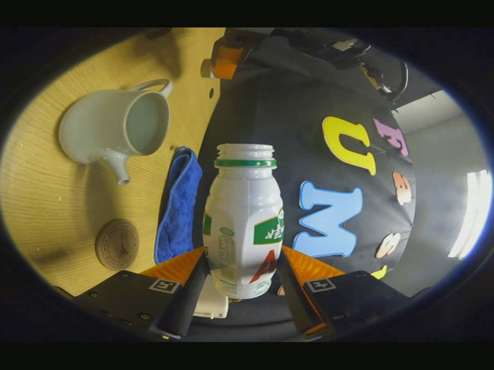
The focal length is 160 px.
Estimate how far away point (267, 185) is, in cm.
9.6
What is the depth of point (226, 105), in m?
0.490
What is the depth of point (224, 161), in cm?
9.4
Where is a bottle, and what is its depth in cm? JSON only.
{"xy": [244, 212], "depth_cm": 9.2}
